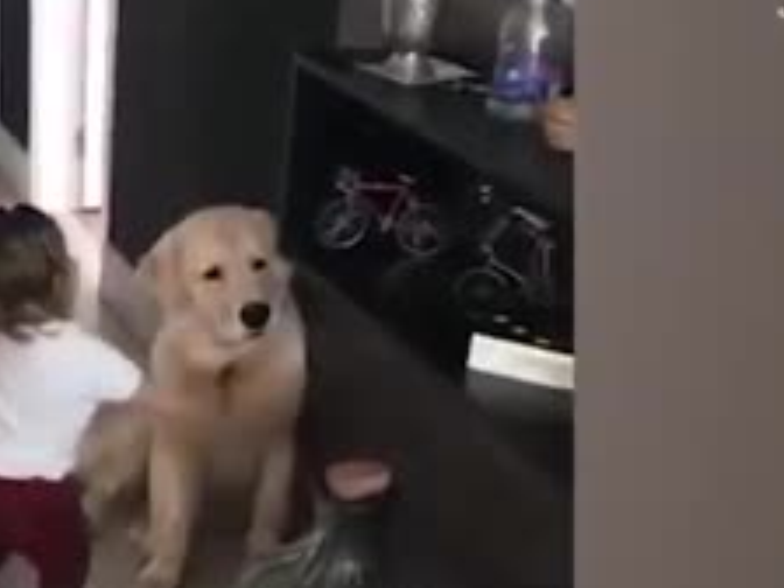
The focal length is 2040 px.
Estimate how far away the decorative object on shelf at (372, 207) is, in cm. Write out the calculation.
Endpoints: (312, 222), (447, 237)
Physical span: about 19.8 cm
Apparent span = sqrt((447 - 312)^2 + (237 - 222)^2) = 136 px
Distance from the camera = focal length * physical span / apparent span = 2040 * 19.8 / 136 = 297.0 cm
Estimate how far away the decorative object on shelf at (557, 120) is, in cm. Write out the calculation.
Endpoints: (563, 95), (563, 151)
Physical span: about 6.5 cm
Apparent span = 151 - 95 = 56 px
Distance from the camera = focal length * physical span / apparent span = 2040 * 6.5 / 56 = 236.8 cm
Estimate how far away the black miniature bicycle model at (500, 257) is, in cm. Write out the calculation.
Endpoints: (511, 205), (511, 322)
Physical span: about 15.3 cm
Apparent span = 322 - 205 = 117 px
Distance from the camera = focal length * physical span / apparent span = 2040 * 15.3 / 117 = 266.8 cm
